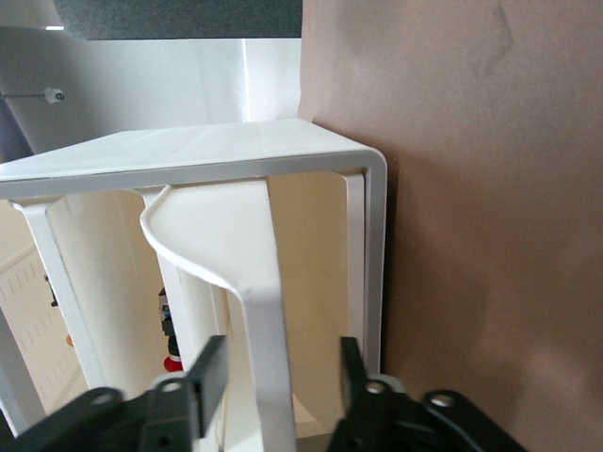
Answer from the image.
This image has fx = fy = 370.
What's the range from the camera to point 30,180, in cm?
Its depth is about 21.4 centimetres.
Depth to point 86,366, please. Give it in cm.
Around 25.8 centimetres.
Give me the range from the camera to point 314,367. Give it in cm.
Somewhere near 36.6 centimetres.
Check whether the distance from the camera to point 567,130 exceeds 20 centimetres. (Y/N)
N.
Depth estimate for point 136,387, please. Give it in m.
Its depth is about 0.309 metres.
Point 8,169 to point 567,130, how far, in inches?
Estimated: 12.3 inches.
